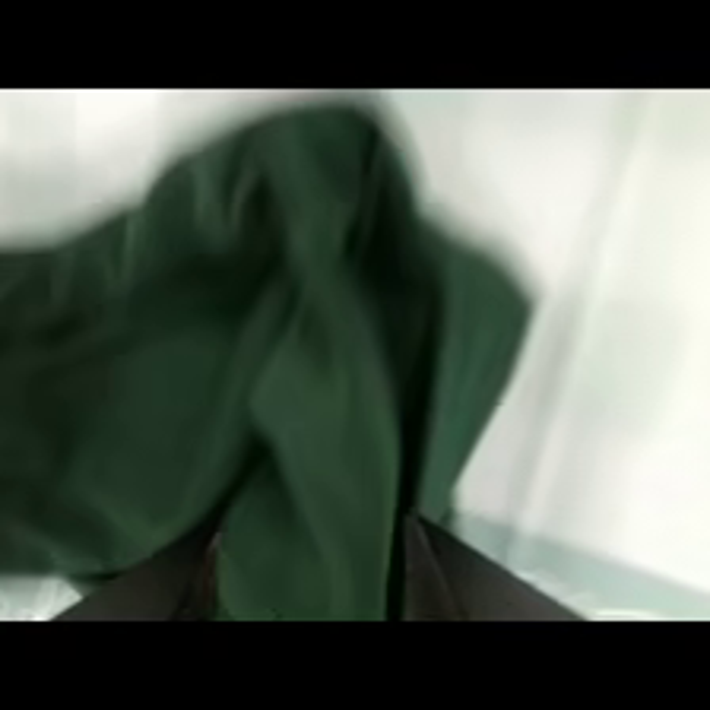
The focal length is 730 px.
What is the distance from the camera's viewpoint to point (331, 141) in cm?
25.5

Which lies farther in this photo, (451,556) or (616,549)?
(616,549)

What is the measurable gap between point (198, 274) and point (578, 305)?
0.140 meters

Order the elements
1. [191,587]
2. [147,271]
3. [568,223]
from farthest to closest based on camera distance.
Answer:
[147,271], [568,223], [191,587]

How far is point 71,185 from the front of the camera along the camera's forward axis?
31.5 centimetres

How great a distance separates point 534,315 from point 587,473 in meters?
0.058

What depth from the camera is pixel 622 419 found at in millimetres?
239

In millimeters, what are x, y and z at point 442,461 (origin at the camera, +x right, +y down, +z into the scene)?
(48, 24, 263)

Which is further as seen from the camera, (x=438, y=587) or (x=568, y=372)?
(x=568, y=372)

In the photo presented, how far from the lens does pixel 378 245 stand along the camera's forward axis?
0.256m

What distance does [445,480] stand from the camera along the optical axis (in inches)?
10.52

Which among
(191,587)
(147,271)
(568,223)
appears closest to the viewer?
(191,587)

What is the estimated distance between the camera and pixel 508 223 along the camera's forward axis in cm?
23.7

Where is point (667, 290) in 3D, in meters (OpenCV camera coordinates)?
(0.110, -0.032, 0.222)

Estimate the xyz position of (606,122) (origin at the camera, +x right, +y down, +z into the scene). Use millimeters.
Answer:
(89, -81, 217)

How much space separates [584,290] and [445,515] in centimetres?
9.7

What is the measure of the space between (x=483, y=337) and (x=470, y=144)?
0.064 metres

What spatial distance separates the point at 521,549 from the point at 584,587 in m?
0.025

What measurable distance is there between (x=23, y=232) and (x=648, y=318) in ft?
0.857

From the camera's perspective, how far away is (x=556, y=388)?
0.806 ft

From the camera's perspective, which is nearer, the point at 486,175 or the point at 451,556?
the point at 451,556

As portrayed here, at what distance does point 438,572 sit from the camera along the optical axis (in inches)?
6.43

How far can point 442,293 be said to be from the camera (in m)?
0.249
